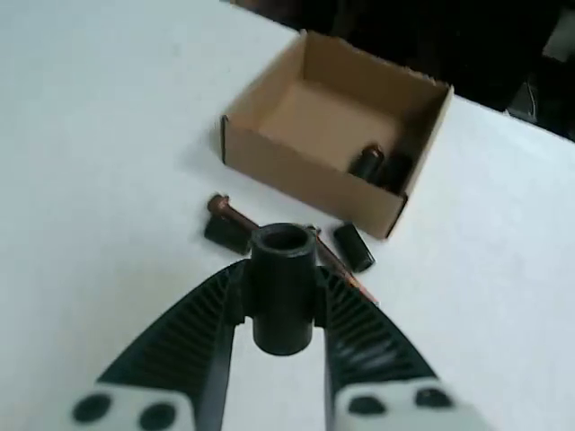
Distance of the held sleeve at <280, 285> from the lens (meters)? The held sleeve at <280, 285> sits about 0.122 meters away.
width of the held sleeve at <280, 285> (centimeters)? About 2.1 centimeters, judging by the image.
